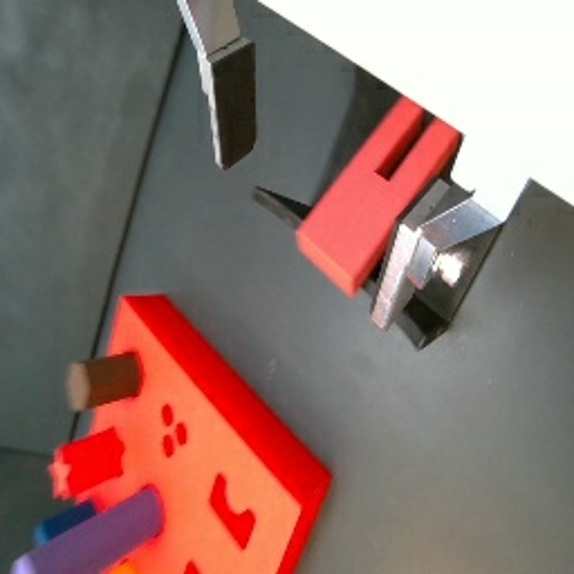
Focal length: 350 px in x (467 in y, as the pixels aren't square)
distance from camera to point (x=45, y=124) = 363 mm
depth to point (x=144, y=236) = 401 mm
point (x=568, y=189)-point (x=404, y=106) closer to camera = point (x=568, y=189)
